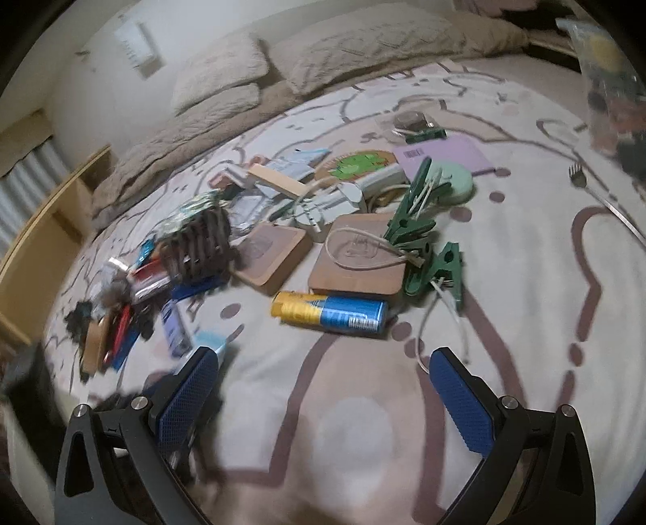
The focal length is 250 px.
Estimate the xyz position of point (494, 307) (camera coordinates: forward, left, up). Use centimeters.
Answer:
(12.3, -10.0, -1.7)

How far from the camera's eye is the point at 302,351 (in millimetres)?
156

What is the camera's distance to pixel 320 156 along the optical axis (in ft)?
1.040

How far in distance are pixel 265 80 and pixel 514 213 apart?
0.905 m

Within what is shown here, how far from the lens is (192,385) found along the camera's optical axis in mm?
81

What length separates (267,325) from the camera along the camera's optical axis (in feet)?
0.590

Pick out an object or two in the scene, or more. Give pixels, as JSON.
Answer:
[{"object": "white cord", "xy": [460, 325]}, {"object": "metal back scratcher", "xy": [602, 202]}]

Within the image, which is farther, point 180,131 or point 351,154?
point 180,131

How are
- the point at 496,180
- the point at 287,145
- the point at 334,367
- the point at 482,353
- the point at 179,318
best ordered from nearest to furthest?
the point at 482,353, the point at 334,367, the point at 496,180, the point at 179,318, the point at 287,145

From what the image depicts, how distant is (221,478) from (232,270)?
0.569 feet

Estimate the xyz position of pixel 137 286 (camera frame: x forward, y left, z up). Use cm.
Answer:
(24.8, 23.5, -1.1)

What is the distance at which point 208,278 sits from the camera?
0.759 ft

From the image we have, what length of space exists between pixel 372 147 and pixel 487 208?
0.602 feet

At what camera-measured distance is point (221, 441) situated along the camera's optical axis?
133 millimetres

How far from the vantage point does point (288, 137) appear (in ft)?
1.392

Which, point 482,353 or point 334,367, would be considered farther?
point 334,367

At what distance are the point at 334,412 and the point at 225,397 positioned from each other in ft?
0.271

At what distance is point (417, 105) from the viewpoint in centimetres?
33.7
